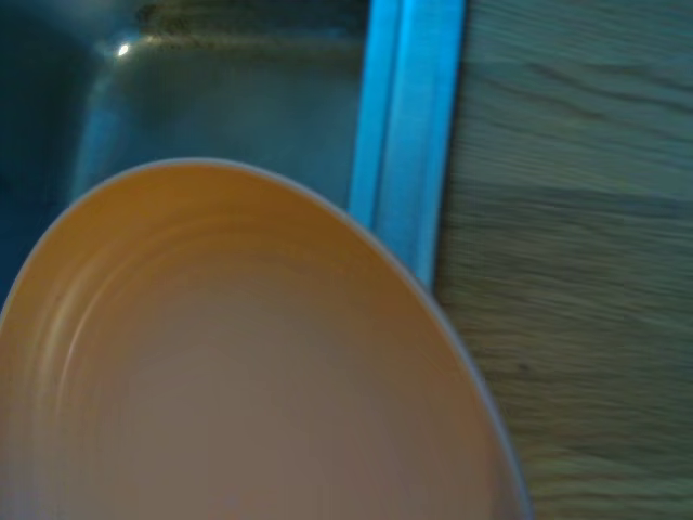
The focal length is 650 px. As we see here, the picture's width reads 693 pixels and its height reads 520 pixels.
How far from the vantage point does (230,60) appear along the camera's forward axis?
32.6cm

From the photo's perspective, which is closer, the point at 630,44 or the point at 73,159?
the point at 630,44

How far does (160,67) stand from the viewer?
0.34 m

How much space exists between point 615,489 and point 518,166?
132 mm

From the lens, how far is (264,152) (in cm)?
31.4

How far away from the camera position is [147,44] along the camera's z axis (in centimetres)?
34.5

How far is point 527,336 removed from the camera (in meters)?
0.26

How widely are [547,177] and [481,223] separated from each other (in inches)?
1.27

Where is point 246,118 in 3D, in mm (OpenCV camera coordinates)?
(-54, -71, 320)

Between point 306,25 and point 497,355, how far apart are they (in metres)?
0.18

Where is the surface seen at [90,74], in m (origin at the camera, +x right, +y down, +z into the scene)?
(-0.141, -0.100, 0.347)

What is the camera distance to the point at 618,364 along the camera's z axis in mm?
251

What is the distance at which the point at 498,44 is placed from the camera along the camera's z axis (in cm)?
27.6

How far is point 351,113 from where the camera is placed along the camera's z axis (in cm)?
29.9

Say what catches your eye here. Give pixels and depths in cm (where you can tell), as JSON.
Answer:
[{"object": "plate", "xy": [250, 368]}, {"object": "counter", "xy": [574, 271], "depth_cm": 25.9}]

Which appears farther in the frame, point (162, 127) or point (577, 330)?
point (162, 127)

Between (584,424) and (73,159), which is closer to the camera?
(584,424)

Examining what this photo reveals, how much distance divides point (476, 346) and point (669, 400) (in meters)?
0.07
